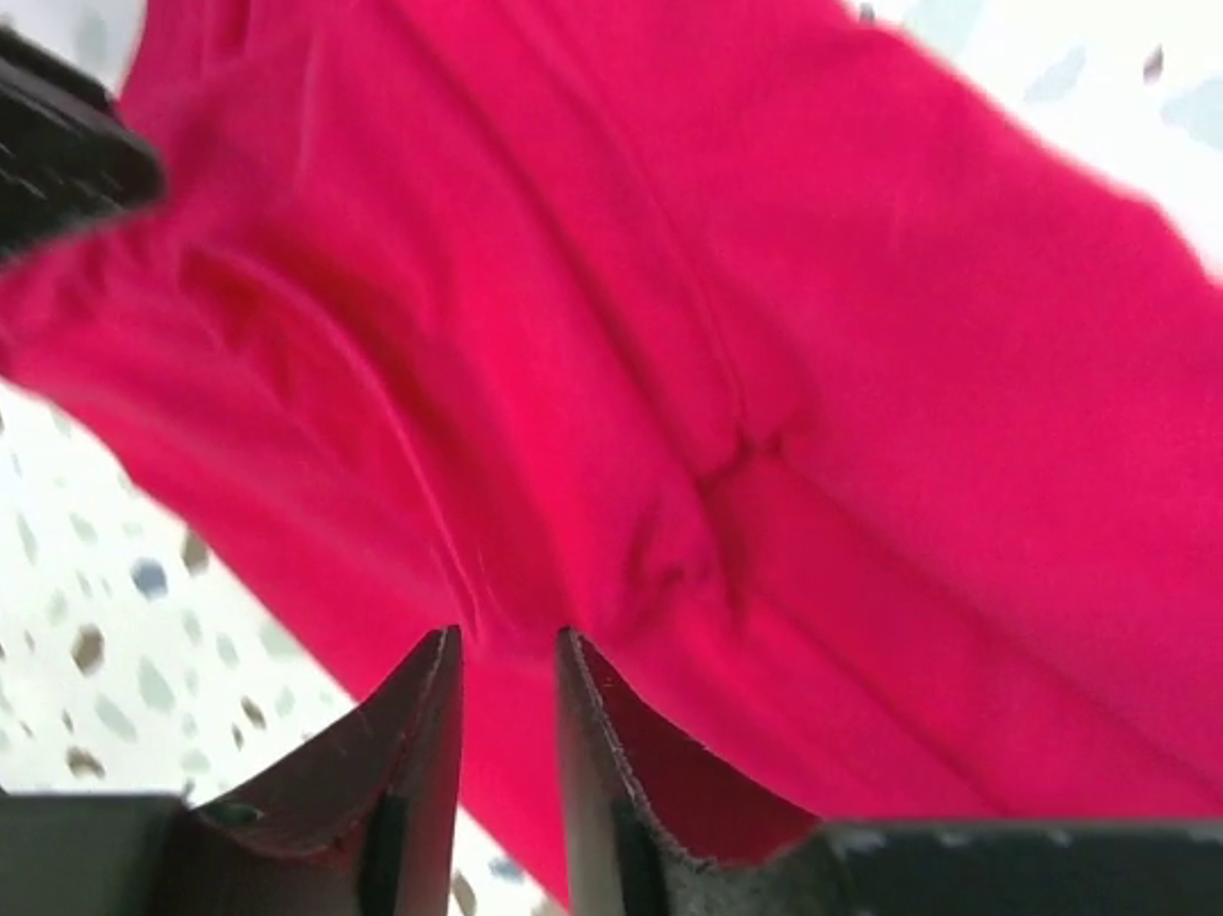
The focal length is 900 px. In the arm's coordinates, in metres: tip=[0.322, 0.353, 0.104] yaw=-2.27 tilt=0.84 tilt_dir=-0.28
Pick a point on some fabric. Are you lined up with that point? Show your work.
Fabric: at (655, 319)
Going straight down, the gripper lands at: (623, 587)
Offset right in the image ≈ 0.004 m
Offset up in the image ≈ 0.062 m
Image right, in the arm's axes = (cos(yaw), sin(yaw)) = (cos(-2.27), sin(-2.27)) = (-0.644, -0.765)
Image up, in the arm's axes = (-sin(yaw), cos(yaw)) = (0.765, -0.644)
Move = offset right × image right + offset up × image up = 0.004 × (-0.644, -0.765) + 0.062 × (0.765, -0.644) = (0.045, -0.043) m
Target = tip + move = (0.322, 0.353) + (0.045, -0.043) = (0.367, 0.310) m
Length of the move = √(0.045² + (-0.043)²) = 0.062 m
Lined up (within 0.02 m)? 0.062 ≥ 0.02, so no
